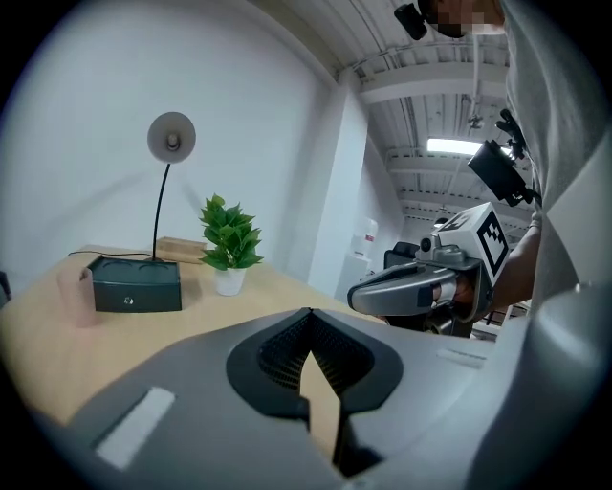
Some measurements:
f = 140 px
viewer distance to the spot at (270, 191) (inches) = 35
viewer distance to the spot at (393, 154) (inches) = 89
viewer distance to the spot at (343, 288) (inches) = 60
viewer distance to the spot at (342, 252) (inches) = 50
viewer distance to the spot at (176, 236) (inches) = 22
viewer distance to the spot at (246, 312) (inches) = 13
viewer distance to the spot at (258, 277) (inches) = 23
